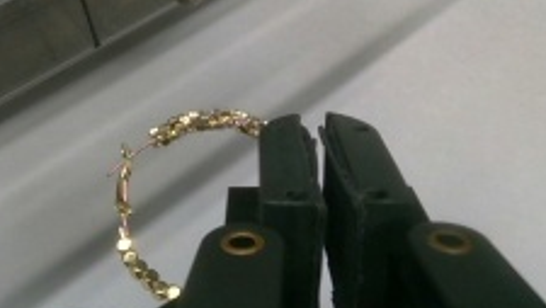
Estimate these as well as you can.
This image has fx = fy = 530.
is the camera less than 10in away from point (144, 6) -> Yes
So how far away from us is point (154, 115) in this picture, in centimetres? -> Close to 20.3cm.
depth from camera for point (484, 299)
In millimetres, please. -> Somewhere near 62mm.
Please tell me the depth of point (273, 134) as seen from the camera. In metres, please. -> I'd estimate 0.097m.
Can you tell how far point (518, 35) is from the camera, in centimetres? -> 23.4cm, roughly.
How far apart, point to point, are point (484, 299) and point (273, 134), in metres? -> It's about 0.047m.
